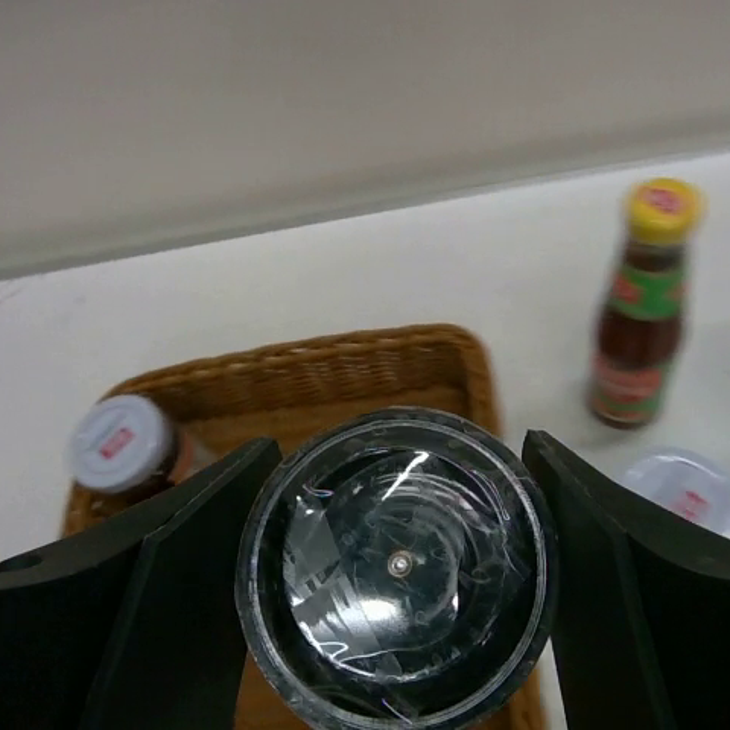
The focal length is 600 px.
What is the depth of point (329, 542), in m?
0.115
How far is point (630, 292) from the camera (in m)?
0.303
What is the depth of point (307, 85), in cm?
48.2
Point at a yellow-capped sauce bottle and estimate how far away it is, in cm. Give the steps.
Position in the image: (642, 315)
Endpoints: (609, 294), (683, 312)
Span in the image = √((683 - 609)² + (312 - 294)²) = 76 px
Physical span ≈ 3.9 cm
Depth = focal length · physical span / span in the image = 600 · 3.9 / 76 = 30.8 cm
